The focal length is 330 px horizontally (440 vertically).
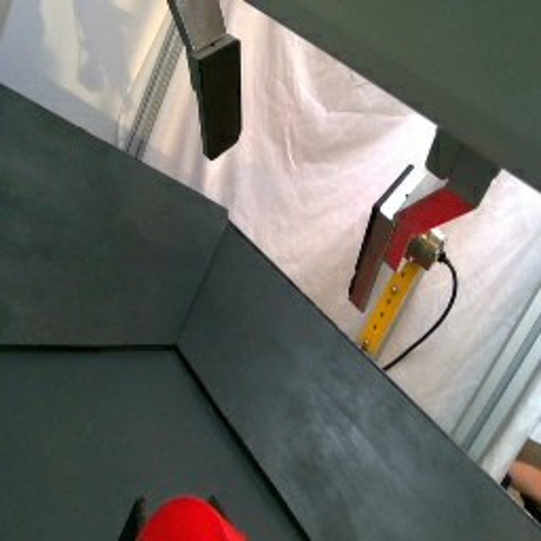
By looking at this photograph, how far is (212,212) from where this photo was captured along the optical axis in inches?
24.35

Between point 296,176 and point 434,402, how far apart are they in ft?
1.416

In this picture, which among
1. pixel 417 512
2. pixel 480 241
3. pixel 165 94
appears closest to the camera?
pixel 417 512

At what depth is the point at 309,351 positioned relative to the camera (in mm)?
499

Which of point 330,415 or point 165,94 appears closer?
point 330,415

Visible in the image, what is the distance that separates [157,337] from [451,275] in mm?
475

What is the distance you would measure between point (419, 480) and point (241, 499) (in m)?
0.218

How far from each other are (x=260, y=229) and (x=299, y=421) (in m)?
0.385

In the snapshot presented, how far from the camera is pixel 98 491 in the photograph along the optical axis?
0.919 feet

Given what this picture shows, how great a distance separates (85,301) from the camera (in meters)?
0.394

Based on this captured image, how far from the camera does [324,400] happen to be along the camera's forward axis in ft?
1.503

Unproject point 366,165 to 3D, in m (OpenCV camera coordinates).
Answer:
(0.204, -0.160, 0.656)

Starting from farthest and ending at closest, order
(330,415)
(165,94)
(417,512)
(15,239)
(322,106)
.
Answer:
1. (165,94)
2. (322,106)
3. (330,415)
4. (417,512)
5. (15,239)

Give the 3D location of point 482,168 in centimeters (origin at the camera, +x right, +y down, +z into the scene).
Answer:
(5.9, -2.1, 8.8)

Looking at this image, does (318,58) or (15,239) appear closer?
(15,239)

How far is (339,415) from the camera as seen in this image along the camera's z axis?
447mm

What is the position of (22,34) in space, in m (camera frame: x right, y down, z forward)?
(-0.544, -0.402, 0.738)

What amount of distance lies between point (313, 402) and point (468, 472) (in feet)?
0.653

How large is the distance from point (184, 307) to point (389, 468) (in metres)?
0.340

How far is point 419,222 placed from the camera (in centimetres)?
10.6

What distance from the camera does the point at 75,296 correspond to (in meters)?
0.384

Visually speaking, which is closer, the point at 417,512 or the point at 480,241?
the point at 417,512

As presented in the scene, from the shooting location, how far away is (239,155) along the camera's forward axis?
81.8 centimetres
